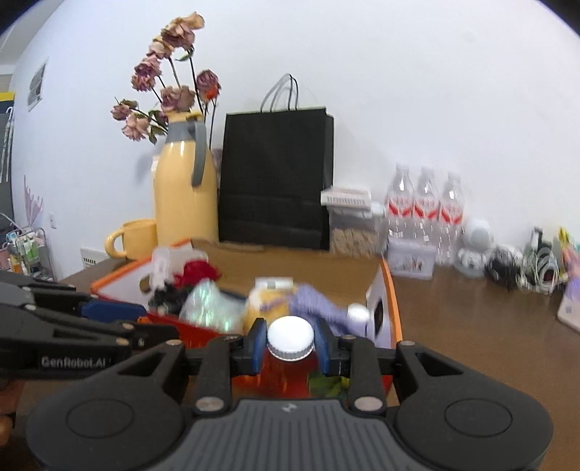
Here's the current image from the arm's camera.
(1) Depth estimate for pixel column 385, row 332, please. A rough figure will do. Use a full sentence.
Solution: In this image, the depth of pixel column 385, row 332 is roughly 239 millimeters.
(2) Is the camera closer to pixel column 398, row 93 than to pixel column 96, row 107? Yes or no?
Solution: Yes
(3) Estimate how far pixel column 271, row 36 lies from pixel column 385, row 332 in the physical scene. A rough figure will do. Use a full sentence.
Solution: As the crow flies, pixel column 385, row 332 to pixel column 271, row 36 is 763 millimeters.
